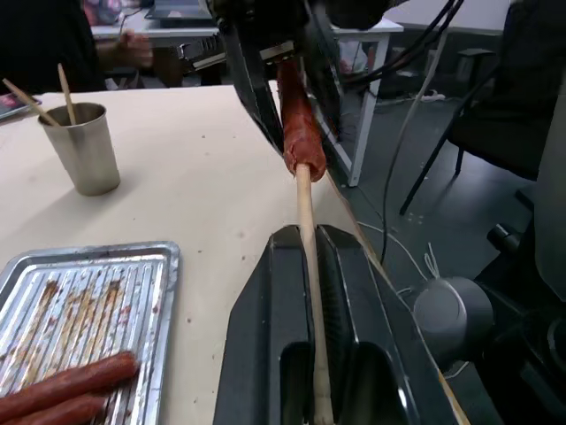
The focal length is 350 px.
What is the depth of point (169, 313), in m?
0.25
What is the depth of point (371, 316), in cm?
6.3
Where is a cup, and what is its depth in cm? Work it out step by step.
Position in the image: (82, 147)
Endpoints: (58, 155), (111, 144)
Size in the image = √((111 − 58)² + (155 − 144)²) = 54 px
True size ≈ 5.5 cm
Distance = focal length × true size ÷ size in the image = 350 × 5.5 ÷ 54 = 35.6 cm
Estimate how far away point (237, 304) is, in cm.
6.8
